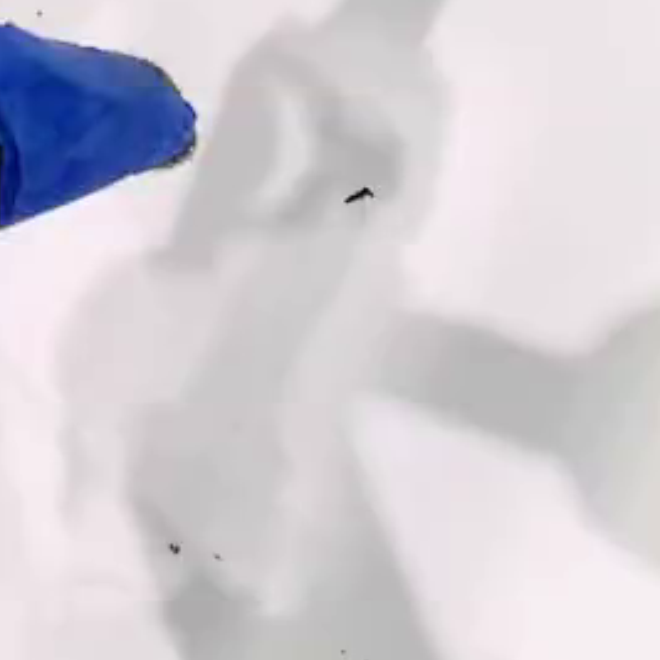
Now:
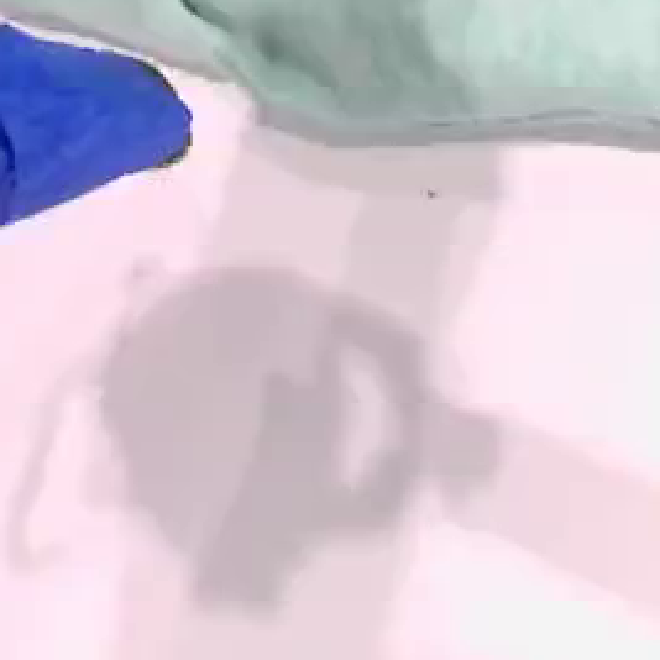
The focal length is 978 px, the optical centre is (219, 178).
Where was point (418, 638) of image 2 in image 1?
out of view
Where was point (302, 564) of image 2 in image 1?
out of view
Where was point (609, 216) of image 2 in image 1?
out of view
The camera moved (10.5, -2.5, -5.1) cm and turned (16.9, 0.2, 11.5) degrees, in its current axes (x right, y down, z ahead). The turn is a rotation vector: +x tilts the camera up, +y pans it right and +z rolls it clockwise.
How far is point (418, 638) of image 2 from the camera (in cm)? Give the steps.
In image 1: out of view, so can't triangulate
Depth ≈ 11.8 cm
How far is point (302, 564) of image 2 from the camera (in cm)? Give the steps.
In image 1: out of view, so can't triangulate
Depth ≈ 12.9 cm
